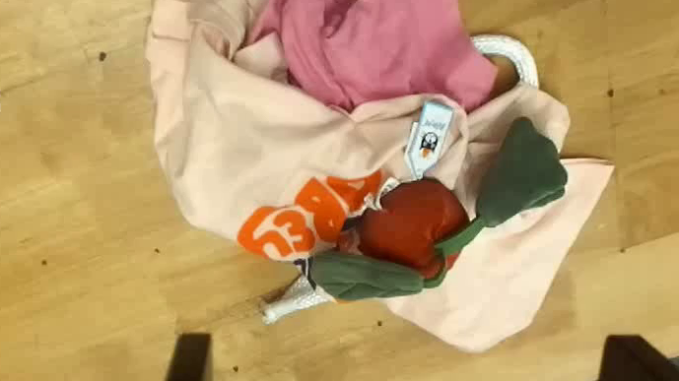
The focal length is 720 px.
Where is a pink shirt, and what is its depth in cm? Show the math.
Location: (378, 43)
Edges: (267, 1), (496, 74)
Size in pixels = √((496 − 267)² + (74 − 1)²) = 240 px
Real size ≈ 17.7 cm
Depth = focal length × real size ÷ size in pixels = 720 × 17.7 ÷ 240 = 53.1 cm
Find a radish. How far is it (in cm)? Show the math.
Location: (413, 222)
Edges: (329, 293), (546, 137)
Size in pixels = √((546 − 329)² + (293 − 137)²) = 267 px
Real size ≈ 19.1 cm
Depth = focal length × real size ÷ size in pixels = 720 × 19.1 ÷ 267 = 51.5 cm
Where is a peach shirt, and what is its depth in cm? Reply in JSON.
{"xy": [264, 132], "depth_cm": 49.3}
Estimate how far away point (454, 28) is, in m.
0.520
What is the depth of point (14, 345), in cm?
63.7
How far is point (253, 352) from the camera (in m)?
0.666
